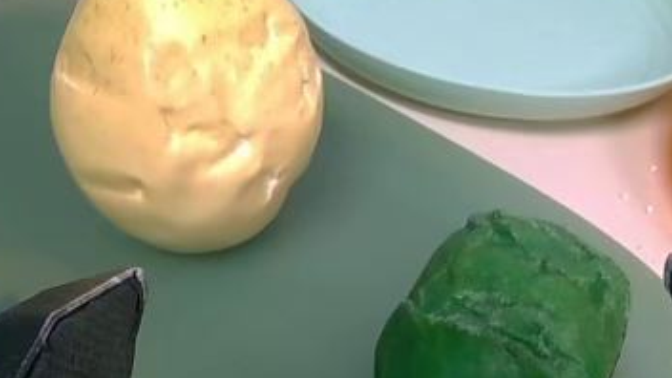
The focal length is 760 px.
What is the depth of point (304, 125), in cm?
19.7
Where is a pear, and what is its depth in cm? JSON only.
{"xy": [184, 77], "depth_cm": 17.3}
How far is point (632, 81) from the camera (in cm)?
29.7
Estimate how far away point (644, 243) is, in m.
0.241
